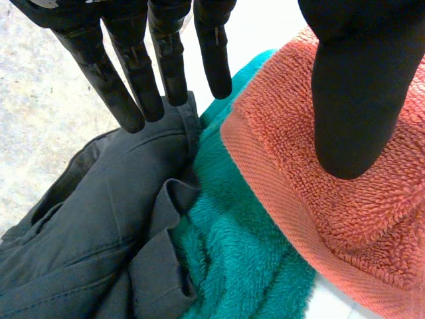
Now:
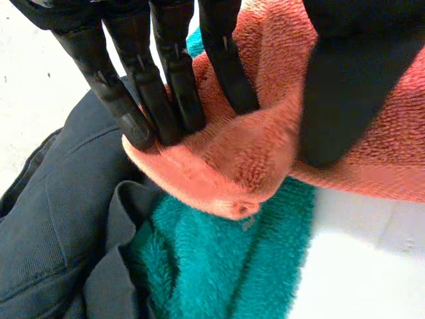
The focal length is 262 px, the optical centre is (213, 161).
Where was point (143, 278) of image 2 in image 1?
[182, 260]
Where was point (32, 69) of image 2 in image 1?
[76, 82]
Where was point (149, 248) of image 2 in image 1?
[188, 236]
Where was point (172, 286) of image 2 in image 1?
[207, 270]
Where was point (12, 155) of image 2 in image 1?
[47, 158]
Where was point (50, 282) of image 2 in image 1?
[108, 254]
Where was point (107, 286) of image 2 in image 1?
[154, 262]
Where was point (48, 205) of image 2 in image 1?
[108, 192]
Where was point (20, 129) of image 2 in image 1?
[57, 134]
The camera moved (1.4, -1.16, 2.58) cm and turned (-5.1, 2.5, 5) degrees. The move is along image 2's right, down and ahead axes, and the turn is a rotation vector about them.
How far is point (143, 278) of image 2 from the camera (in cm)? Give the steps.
Same point in image 1: (182, 260)
Lens distortion: small
Corrected for the turn = (182, 260) rotated by (5.1, -2.5, -5) degrees = (179, 237)
Parallax in y = 237 - 278 = -41 px
Pixels from centre = 237 - 161 = 76 px
Depth = (focal length * move down - pixels from centre * move ahead) / parallax = (262 * (-1.16) - 76 * 2.58) / (-41) = (-303.92 - 196.08) / (-41) = -500 / (-41) = 12.2 cm
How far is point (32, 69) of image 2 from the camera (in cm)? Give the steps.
Same point in image 1: (76, 82)
Lens distortion: small
Corrected for the turn = (76, 82) rotated by (5.1, -2.5, -5) degrees = (49, 67)
Parallax in x = 49 - 32 = 17 px
Pixels from centre = 49 - 213 = -164 px
Depth = (focal length * move right - pixels from centre * move ahead) / parallax = (262 * 1.4 - (-164) * 2.58) / 17 = (366.8 - (-423.12)) / 17 = 789.92 / 17 = 46.5 cm
